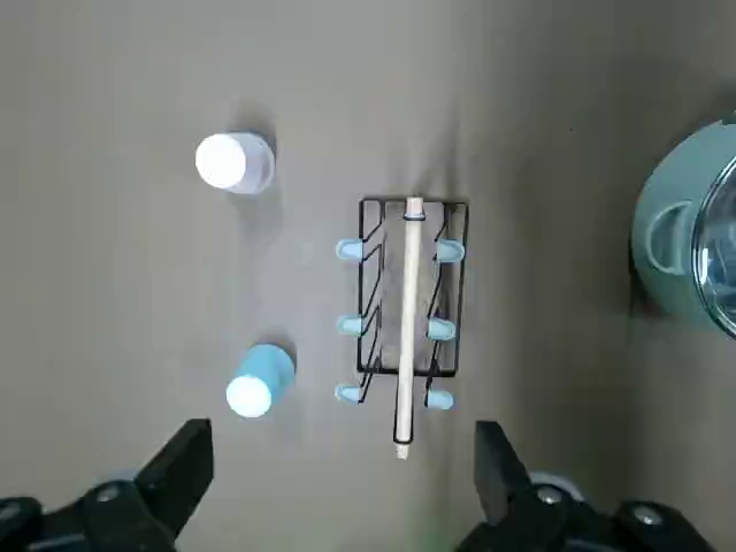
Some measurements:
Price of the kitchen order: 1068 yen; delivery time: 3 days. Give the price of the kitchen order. 1068 yen
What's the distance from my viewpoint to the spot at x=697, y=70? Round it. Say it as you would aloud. fifty centimetres
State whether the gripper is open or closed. The gripper is open.
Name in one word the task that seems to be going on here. Racking
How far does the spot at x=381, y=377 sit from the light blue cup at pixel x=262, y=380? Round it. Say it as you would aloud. sixteen centimetres
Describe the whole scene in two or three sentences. A black wire rack with light blue tips and a pale rod along its middle sits on a plain grey surface. To its left are a white cup and a light blue cup, and a teal pot with a clear lid is partly visible at the right edge. Two black gripper fingers reach in from the bottom.
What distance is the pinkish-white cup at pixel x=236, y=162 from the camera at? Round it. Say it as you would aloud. forty-eight centimetres
